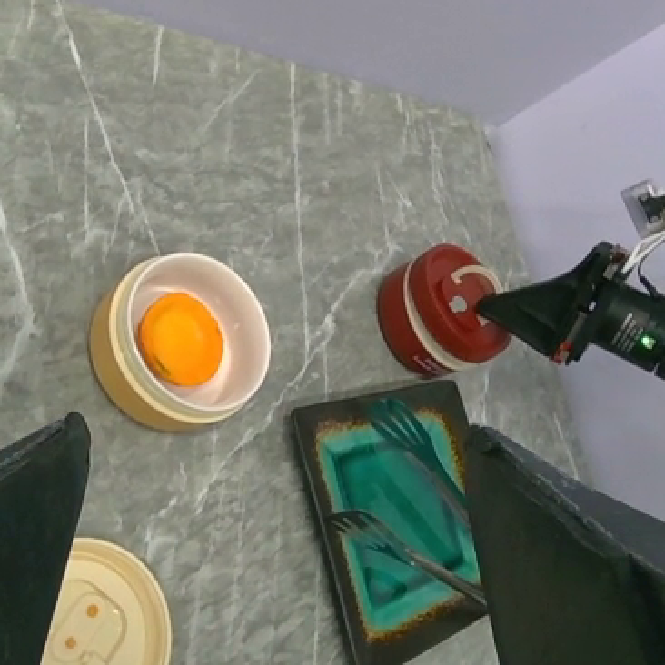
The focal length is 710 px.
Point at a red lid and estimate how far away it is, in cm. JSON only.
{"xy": [447, 280], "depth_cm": 64.5}
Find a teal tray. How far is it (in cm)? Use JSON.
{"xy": [397, 611], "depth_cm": 56.1}
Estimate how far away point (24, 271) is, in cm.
45.8
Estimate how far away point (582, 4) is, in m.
0.731
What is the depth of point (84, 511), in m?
0.438
